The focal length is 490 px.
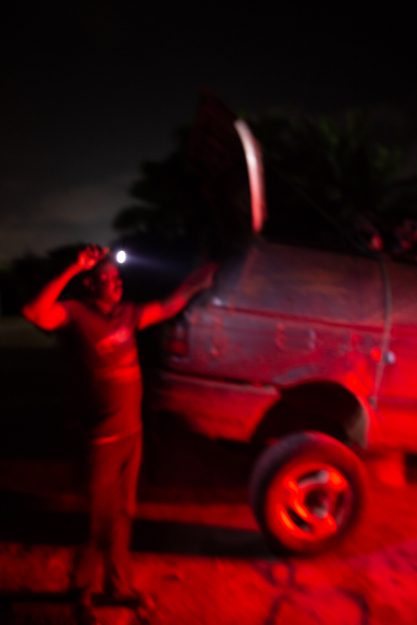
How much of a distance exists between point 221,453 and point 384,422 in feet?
6.46

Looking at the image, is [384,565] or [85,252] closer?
[85,252]

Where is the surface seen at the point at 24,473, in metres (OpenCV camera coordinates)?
(-1.55, 1.36, 4.14)

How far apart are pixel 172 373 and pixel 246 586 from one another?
1.33 metres

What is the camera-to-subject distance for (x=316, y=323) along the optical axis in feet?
10.5

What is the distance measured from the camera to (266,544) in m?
3.26

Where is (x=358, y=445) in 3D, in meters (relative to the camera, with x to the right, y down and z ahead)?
(1.09, 0.97, 3.57)

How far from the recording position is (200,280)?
10.3 feet

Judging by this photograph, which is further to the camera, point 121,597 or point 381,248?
point 381,248

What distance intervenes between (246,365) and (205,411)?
1.32 ft

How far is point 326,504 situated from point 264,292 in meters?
1.41

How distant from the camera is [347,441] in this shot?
3545 mm

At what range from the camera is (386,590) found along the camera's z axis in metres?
2.81

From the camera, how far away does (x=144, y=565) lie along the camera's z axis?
9.71ft

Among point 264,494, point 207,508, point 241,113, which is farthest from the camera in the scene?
point 241,113

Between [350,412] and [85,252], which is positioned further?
[350,412]

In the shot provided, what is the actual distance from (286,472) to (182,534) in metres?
0.89

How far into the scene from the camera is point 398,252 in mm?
4633

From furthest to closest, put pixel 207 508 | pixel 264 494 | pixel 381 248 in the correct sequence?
pixel 381 248, pixel 207 508, pixel 264 494

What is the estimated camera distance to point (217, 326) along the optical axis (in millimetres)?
3168

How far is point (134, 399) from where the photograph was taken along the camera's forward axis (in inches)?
102

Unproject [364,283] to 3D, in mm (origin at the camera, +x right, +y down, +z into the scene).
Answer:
(1063, -195, 3340)

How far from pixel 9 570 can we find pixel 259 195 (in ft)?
9.01
